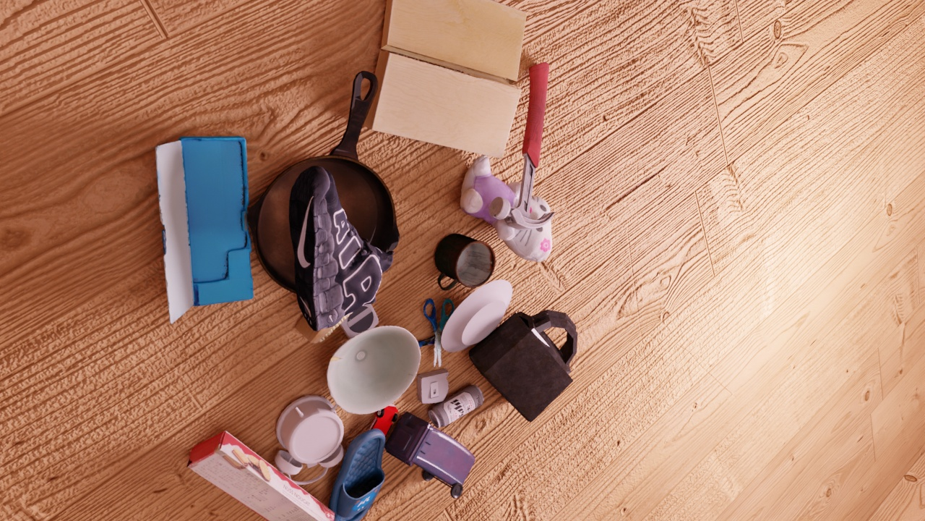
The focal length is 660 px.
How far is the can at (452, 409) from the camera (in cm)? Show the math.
Endpoints: (430, 421), (481, 391)
Physical size ≈ 11.4 cm
Size in pixels = √((481 − 430)² + (421 − 391)²) = 59 px
Depth = focal length × physical size ÷ size in pixels = 660 × 11.4 ÷ 59 = 127.5 cm
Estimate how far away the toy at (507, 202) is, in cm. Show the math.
Endpoints: (464, 175), (552, 248)
Physical size ≈ 20.6 cm
Size in pixels = √((552 − 464)² + (248 − 175)²) = 114 px
Depth = focal length × physical size ÷ size in pixels = 660 × 20.6 ÷ 114 = 119.3 cm
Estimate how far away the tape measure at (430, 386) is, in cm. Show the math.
Endpoints: (432, 370), (432, 404)
Physical size ≈ 6.4 cm
Size in pixels = 404 − 370 = 34 px
Depth = focal length × physical size ÷ size in pixels = 660 × 6.4 ÷ 34 = 124.2 cm
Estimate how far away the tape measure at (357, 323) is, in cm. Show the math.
Endpoints: (343, 330), (375, 312)
Physical size ≈ 6.4 cm
Size in pixels = √((375 − 343)² + (330 − 312)²) = 37 px
Depth = focal length × physical size ÷ size in pixels = 660 × 6.4 ÷ 37 = 114.2 cm
